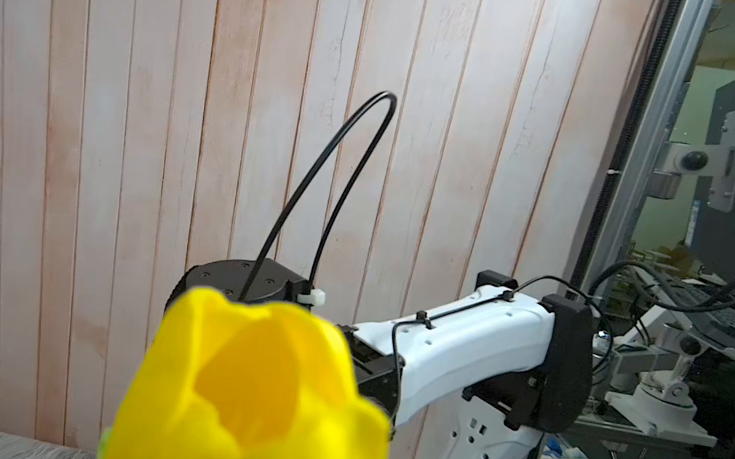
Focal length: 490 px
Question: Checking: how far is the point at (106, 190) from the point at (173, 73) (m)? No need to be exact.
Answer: 0.19 m.

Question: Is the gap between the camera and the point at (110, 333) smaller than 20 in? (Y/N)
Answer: N.

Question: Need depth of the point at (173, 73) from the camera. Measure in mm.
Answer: 654 mm.

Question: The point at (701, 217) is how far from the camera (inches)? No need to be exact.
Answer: 30 in.

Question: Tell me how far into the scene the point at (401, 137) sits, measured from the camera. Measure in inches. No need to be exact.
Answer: 28 in.

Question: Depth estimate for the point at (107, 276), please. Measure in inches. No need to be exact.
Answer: 27 in.

